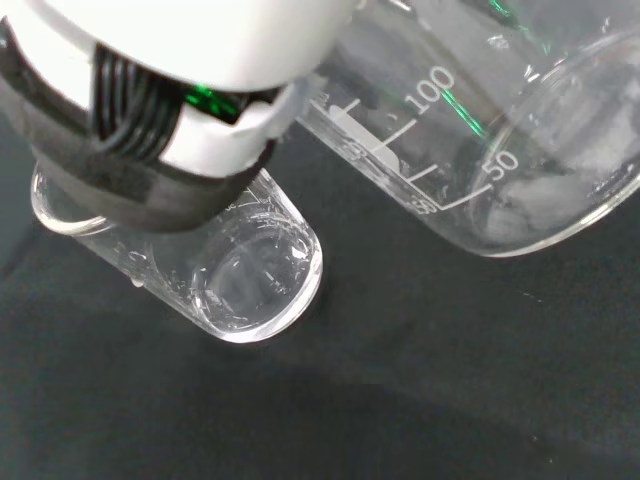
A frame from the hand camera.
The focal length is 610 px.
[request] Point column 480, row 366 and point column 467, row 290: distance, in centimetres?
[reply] 3.0
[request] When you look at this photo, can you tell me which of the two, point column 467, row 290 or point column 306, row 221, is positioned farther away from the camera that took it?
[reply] point column 306, row 221
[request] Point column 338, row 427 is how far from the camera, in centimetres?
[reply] 21.9
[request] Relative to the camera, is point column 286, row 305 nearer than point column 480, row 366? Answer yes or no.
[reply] no
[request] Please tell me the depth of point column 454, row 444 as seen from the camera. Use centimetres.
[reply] 20.1
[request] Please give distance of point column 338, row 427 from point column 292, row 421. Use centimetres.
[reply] 1.9
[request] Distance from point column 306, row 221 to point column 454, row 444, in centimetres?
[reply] 12.0
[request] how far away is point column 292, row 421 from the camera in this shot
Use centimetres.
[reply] 22.7
